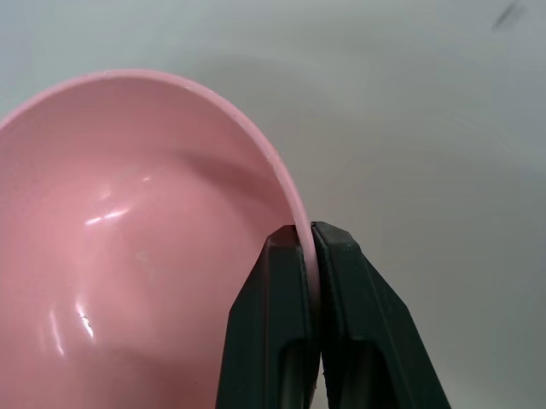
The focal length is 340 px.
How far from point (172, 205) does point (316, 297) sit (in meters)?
0.08

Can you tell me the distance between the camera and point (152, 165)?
0.13m

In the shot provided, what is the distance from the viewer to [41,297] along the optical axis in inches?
5.52

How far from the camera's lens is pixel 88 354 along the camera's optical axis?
0.451 ft

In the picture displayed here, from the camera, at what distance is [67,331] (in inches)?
5.51

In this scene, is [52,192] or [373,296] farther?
[52,192]

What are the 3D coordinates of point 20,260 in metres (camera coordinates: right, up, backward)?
(-0.104, -0.023, -0.137)

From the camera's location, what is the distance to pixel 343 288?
0.215 feet

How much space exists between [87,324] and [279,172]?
0.11 metres

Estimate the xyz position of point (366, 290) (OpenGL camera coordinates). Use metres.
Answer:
(0.018, -0.017, -0.066)

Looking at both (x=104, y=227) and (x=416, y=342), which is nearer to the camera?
(x=416, y=342)

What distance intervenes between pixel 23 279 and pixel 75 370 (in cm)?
4.3

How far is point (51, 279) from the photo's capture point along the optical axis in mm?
141

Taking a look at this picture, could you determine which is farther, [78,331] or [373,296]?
[78,331]

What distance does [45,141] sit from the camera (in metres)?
0.12

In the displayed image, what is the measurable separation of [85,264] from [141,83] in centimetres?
8.8

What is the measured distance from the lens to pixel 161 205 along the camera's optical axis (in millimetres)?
135

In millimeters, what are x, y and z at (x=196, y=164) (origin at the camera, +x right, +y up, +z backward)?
(-28, 15, -125)

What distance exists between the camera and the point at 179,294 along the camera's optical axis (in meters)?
0.13

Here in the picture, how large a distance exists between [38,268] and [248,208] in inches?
3.75

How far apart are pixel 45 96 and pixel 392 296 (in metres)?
0.11
